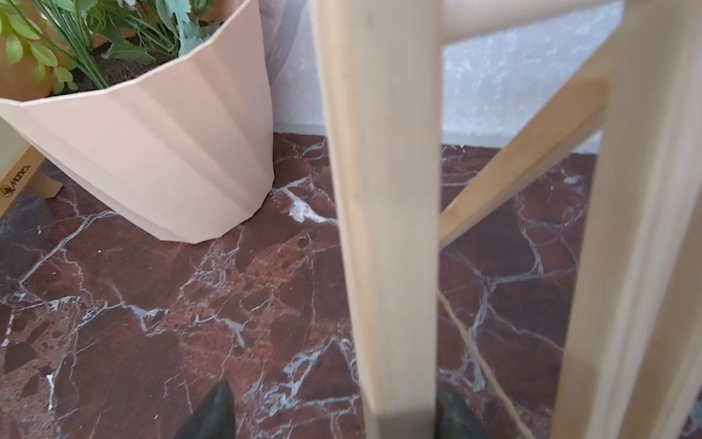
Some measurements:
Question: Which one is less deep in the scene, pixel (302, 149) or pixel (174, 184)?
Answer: Should be pixel (174, 184).

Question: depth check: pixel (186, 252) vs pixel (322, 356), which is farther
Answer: Pixel (186, 252) is the farther one.

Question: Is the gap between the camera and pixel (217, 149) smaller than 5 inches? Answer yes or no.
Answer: no

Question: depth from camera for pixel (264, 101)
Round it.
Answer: About 11 inches.

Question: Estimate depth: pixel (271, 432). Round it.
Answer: About 10 inches.

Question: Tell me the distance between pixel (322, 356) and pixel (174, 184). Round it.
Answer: Around 7 inches.

